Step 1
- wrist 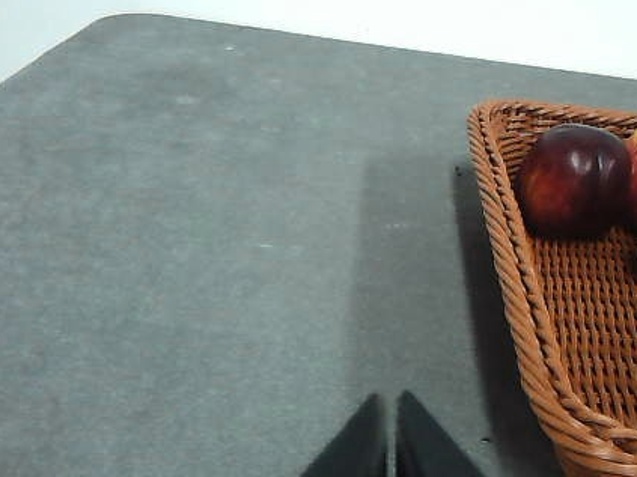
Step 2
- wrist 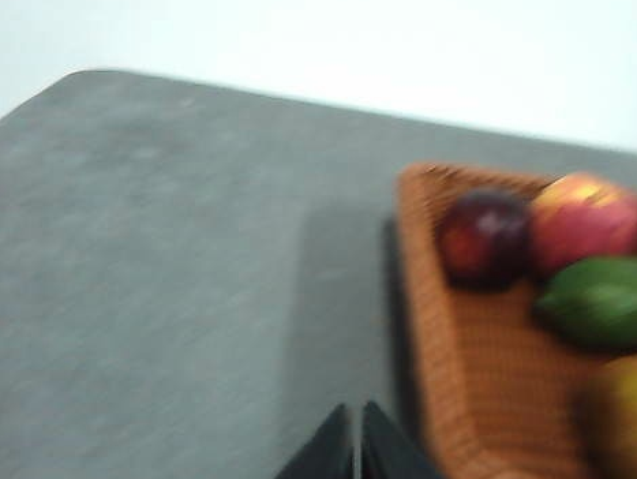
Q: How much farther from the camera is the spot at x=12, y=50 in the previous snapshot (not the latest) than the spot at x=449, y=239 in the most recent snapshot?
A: 356 mm
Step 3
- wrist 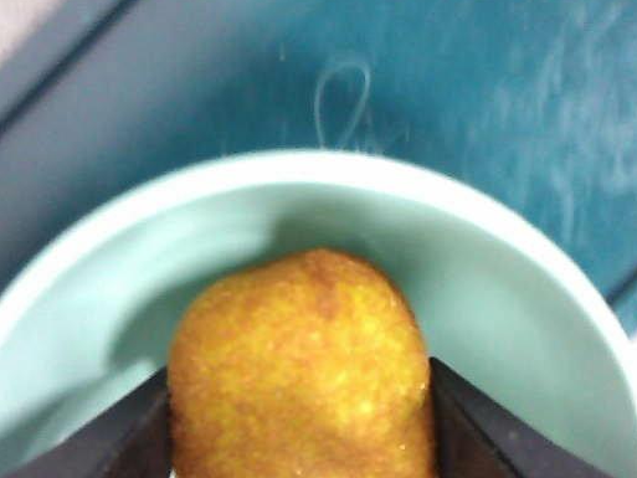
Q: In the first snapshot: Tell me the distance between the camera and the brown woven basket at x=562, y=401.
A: 203 mm
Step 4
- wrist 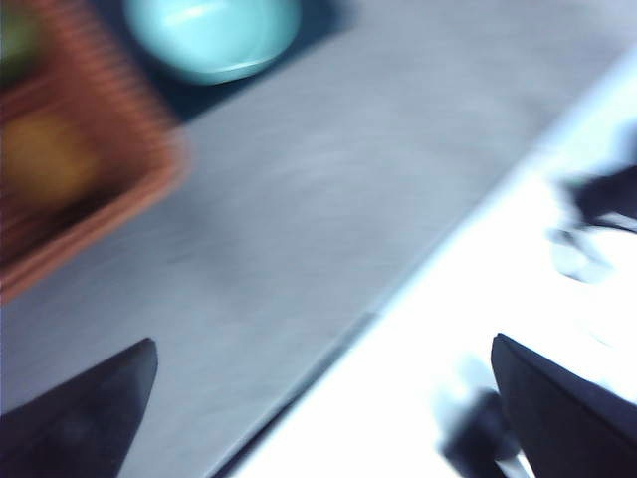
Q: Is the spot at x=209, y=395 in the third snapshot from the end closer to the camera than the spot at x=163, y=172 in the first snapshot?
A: yes
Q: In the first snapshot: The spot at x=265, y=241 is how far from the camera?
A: 375 mm
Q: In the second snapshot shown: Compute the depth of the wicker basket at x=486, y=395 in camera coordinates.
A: 317 mm
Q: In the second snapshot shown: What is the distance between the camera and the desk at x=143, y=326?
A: 344 mm
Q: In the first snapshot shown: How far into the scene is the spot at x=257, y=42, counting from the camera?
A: 672 mm
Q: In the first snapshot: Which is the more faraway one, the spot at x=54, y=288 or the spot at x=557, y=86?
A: the spot at x=557, y=86
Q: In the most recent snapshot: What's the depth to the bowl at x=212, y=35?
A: 451 mm
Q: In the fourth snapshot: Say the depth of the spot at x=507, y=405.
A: 111 mm
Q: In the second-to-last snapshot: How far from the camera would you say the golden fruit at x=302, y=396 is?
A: 100 mm
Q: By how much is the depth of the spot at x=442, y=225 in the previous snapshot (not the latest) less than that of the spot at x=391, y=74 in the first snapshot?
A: 532 mm
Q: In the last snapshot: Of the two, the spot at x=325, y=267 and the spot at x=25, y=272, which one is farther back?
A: the spot at x=325, y=267
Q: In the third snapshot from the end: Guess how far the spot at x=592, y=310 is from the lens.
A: 339 mm
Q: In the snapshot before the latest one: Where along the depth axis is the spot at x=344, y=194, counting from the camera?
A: 101 mm
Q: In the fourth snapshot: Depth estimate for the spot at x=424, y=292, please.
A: 454 mm
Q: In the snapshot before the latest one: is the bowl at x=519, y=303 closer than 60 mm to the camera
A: no
